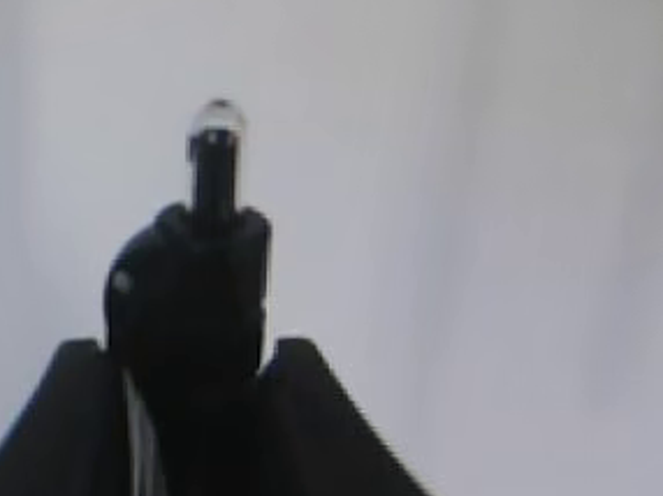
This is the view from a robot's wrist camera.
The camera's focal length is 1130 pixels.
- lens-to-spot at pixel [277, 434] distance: 9.8 centimetres
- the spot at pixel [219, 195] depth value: 10.7 centimetres
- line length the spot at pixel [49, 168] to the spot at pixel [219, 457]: 20.4 centimetres
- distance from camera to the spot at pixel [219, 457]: 11.5 centimetres
